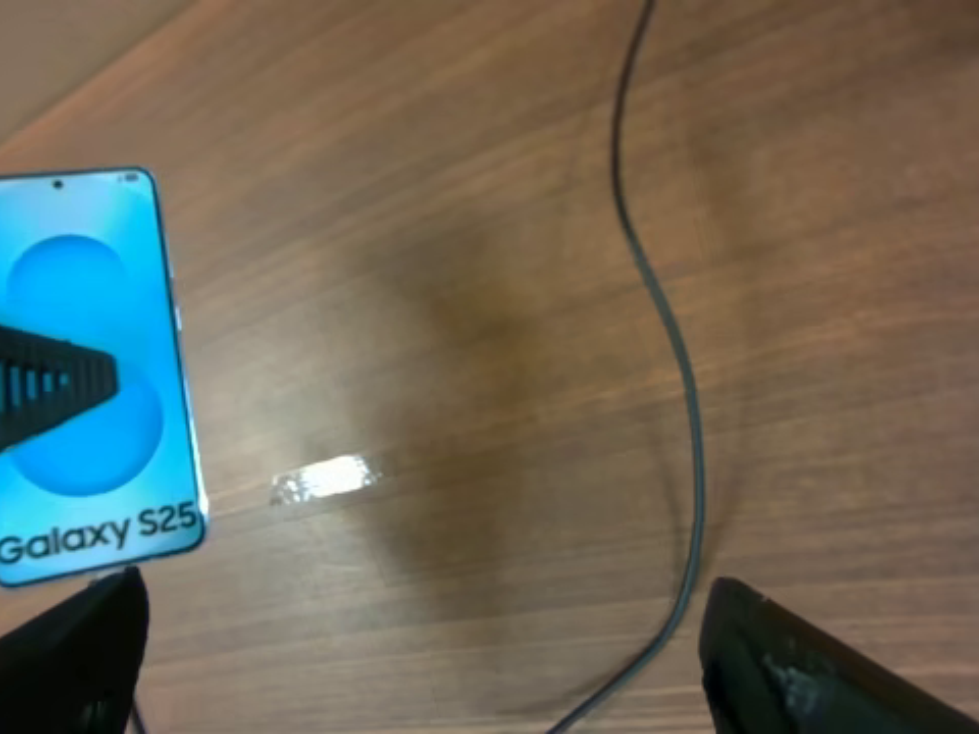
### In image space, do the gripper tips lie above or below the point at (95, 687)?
above

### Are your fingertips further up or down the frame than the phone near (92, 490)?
down

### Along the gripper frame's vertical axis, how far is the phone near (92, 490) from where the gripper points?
0.059 m down

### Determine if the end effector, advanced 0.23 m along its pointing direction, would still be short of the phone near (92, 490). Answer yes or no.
no

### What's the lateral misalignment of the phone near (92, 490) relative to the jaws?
0.112 m left

